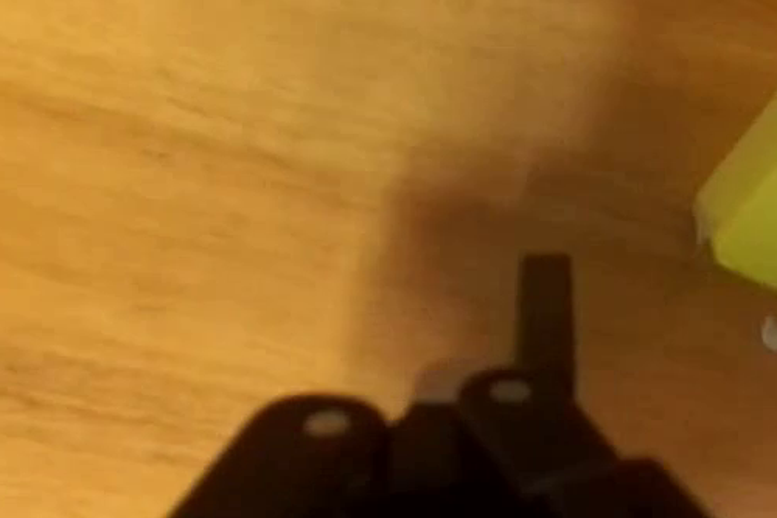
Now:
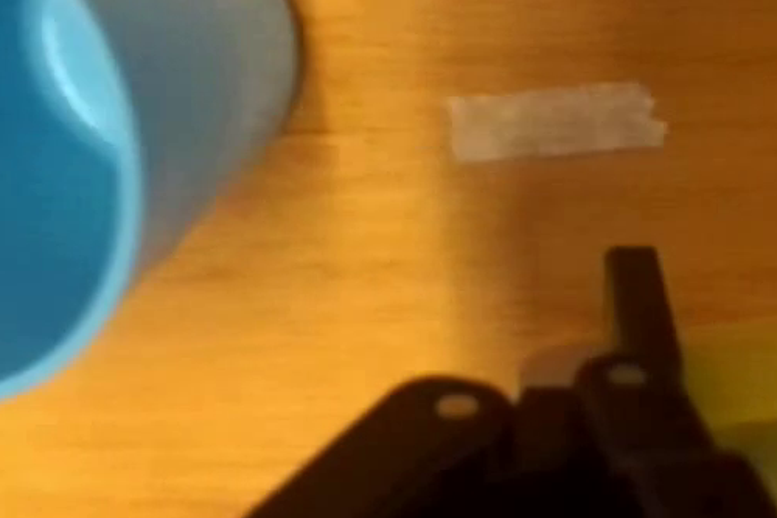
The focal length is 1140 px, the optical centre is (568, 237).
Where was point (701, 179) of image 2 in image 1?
out of view
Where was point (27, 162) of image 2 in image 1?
out of view
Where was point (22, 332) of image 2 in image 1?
out of view
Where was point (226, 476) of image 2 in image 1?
out of view
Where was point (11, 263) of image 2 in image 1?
out of view
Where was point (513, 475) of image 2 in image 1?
on the gripper
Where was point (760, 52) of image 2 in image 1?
out of view
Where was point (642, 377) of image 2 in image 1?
on the gripper
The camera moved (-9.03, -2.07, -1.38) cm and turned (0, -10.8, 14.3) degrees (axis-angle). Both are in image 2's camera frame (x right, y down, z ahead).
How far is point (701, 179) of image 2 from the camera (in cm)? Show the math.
Same point in image 1: out of view, so can't triangulate
Depth ≈ 21.8 cm
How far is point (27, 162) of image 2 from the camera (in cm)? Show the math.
Same point in image 1: out of view, so can't triangulate
Depth ≈ 21.9 cm
